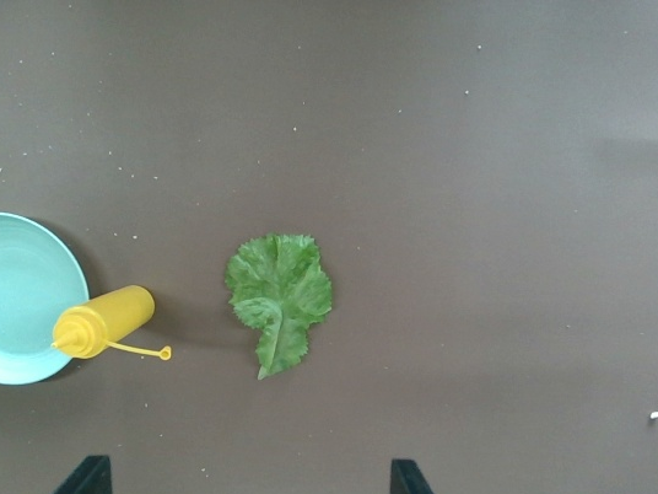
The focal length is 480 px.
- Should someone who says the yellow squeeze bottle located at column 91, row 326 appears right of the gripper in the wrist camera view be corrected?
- Yes.
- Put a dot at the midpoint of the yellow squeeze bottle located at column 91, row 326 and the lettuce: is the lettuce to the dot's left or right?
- Right.
